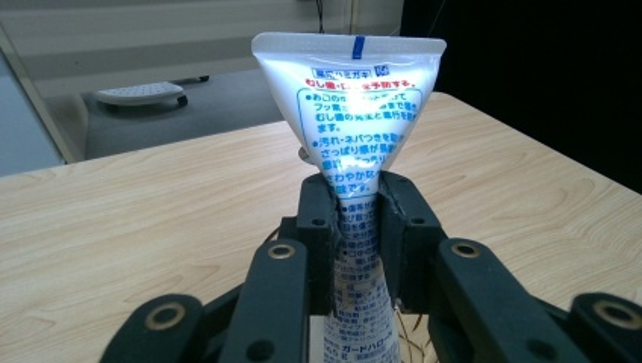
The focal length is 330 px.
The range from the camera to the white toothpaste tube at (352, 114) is 101 mm.
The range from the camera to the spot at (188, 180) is 310 mm.
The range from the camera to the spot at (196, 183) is 308 mm.
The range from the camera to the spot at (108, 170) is 320 mm.
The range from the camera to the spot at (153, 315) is 58 mm.
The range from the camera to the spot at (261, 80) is 2087 mm.
